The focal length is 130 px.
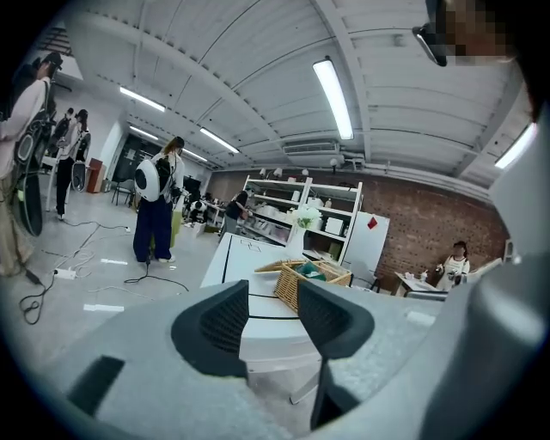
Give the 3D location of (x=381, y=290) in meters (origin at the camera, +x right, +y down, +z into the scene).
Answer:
(2.005, 1.395, 1.825)

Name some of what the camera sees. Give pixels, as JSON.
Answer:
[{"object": "box", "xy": [312, 278]}]

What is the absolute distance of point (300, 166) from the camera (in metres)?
3.476

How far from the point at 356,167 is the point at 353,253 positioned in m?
1.847

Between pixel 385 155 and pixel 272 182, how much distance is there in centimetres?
264.5

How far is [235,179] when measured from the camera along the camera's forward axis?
516.7 centimetres

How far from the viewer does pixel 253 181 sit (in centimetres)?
362.7

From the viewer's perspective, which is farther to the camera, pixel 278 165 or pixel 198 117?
pixel 278 165

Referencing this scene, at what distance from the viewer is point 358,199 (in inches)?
75.31

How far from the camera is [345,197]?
8.019ft

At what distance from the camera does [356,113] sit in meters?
1.539

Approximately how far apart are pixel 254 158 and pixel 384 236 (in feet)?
15.039

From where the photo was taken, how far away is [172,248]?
186.2 cm

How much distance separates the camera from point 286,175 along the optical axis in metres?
3.707

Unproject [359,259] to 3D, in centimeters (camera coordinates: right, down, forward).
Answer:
(131.9, 66.3, 176.2)

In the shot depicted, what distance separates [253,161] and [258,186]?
4.685ft

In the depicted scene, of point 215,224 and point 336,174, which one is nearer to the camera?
point 336,174

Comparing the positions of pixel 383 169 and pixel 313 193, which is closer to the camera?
pixel 383 169
